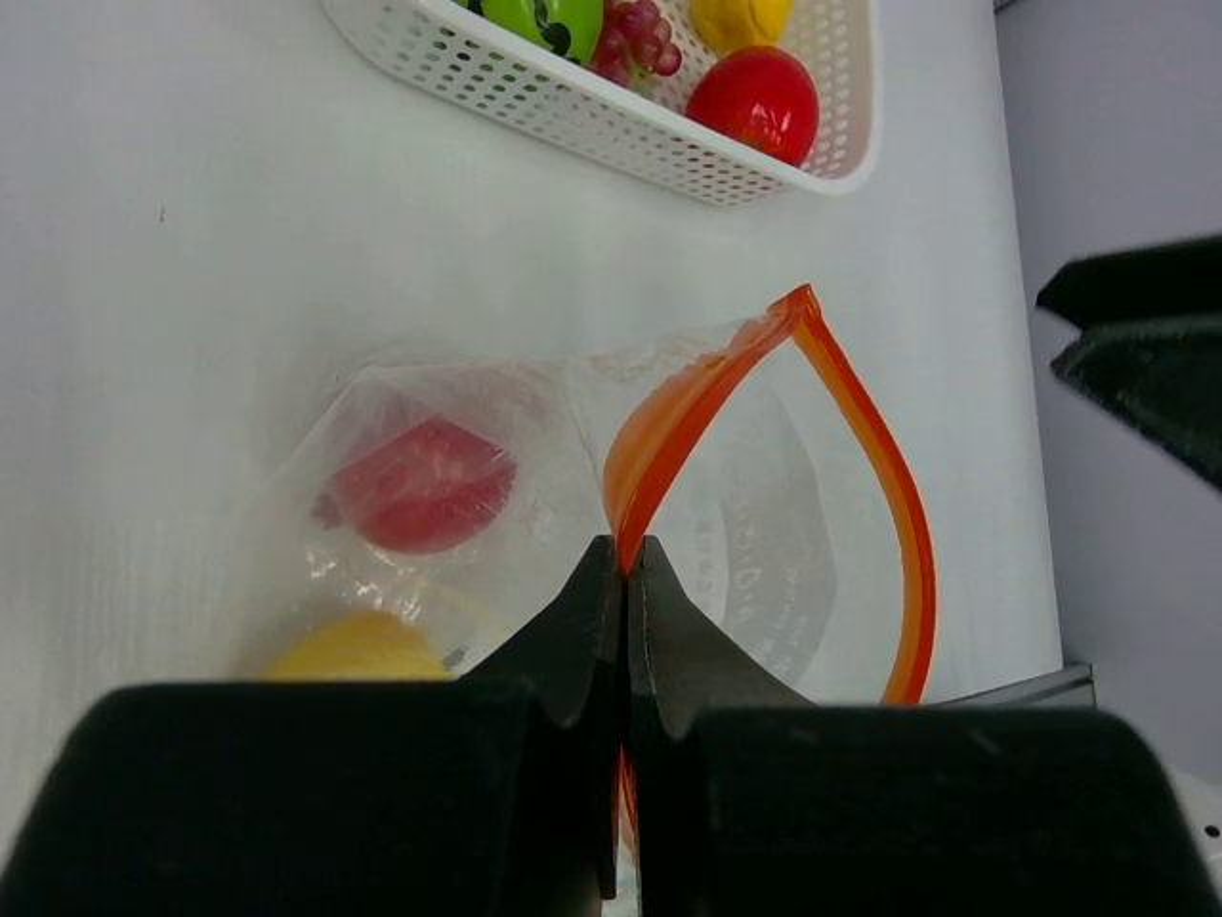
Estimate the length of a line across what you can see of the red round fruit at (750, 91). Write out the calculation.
Real size ≈ 7.1 cm
Edge pixels: (710, 71), (815, 124)
Size in pixels = sqrt((815 - 710)^2 + (124 - 71)^2) = 118 px
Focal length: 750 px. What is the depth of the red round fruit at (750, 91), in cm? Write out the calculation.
Distance from the camera = focal length * real size / size in pixels = 750 * 7.1 / 118 = 45.1 cm
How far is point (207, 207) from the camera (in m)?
0.312
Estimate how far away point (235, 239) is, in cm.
31.8
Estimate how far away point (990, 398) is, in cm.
68.3
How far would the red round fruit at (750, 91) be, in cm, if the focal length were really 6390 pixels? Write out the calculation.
Distance from the camera = focal length * real size / size in pixels = 6390 * 7.1 / 118 = 384.5 cm
